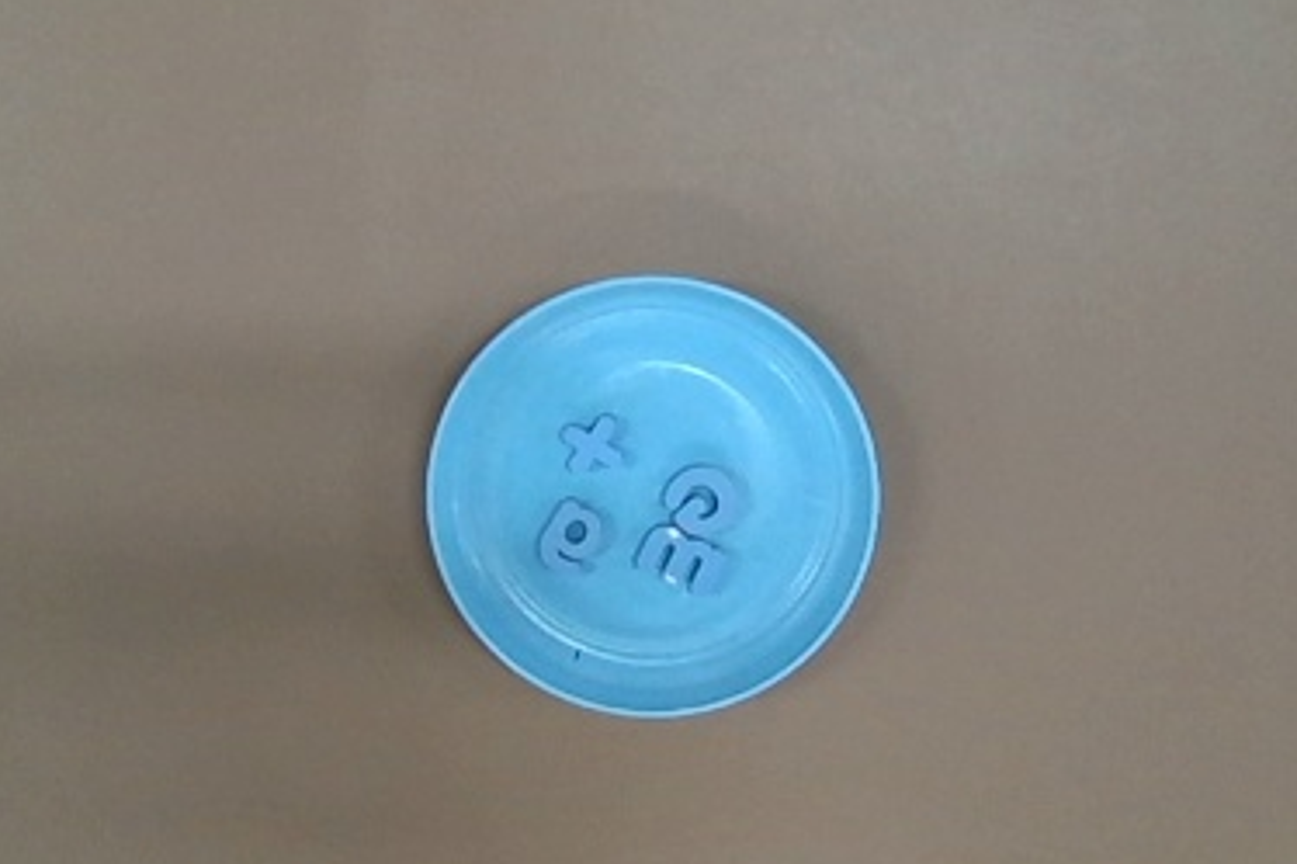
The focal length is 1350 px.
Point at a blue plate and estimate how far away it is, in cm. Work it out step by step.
Position in the image: (650, 501)
Edge pixels: (428, 497), (879, 497)
Span in pixels = 879 - 428 = 451 px
True span ≈ 19.7 cm
Depth = focal length × true span / span in pixels = 1350 × 19.7 / 451 = 59.0 cm
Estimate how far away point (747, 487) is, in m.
0.604
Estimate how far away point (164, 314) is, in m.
0.602
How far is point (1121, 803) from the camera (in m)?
0.628
